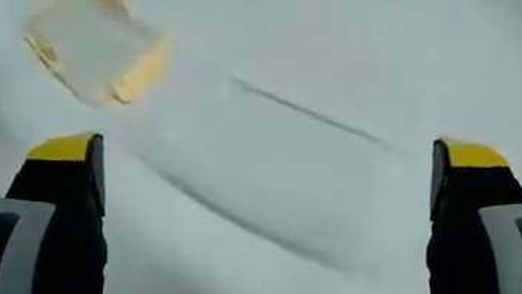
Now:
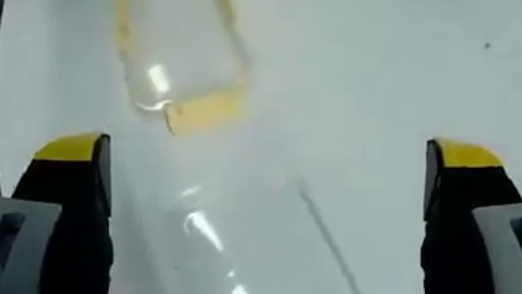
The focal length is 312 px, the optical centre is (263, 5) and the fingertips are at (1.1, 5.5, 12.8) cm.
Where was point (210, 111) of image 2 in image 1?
[145, 73]
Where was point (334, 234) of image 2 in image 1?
[296, 101]
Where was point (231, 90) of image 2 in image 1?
[151, 53]
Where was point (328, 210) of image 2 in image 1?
[277, 89]
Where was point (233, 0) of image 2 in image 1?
[122, 0]
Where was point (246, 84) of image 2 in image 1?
[164, 45]
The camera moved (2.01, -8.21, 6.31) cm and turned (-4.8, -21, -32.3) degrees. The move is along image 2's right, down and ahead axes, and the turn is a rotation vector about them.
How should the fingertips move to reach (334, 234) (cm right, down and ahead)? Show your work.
Same point in image 1: (296, 101)
Lens distortion: too large to triangulate
Depth by eye: about 18.1 cm
Right of the camera: about 5.3 cm
Down from the camera: about 17.1 cm
Offset = (right, down, depth) - fingertips = (5.3, 17.1, 18.1) - (1.1, 5.5, 12.8) = (4.2, 11.6, 5.3) cm
Between the fingers? no
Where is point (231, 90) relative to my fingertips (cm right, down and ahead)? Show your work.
Same point in image 1: (151, 53)
Lens distortion: small
With the camera's turn undone = (151, 53) rotated by (4.8, 21, 32.3) degrees = (264, -7)
Parallax in y = -7 - 90 = -97 px
Pixels from centre = -7 - 5 = -12 px
Depth = (focal length * move down - pixels from centre * move ahead) / parallax = (312 * (-8.21) - (-12) * 6.31) / (-97) = (-2561.52 - (-75.72)) / (-97) = -2485.8 / (-97) = 25.6 cm
Right of the camera: about -2.7 cm
Down from the camera: about 7.2 cm
Offset = (right, down, depth) - fingertips = (-2.7, 7.2, 25.6) - (1.1, 5.5, 12.8) = (-3.8, 1.7, 12.8) cm
Between the fingers? no
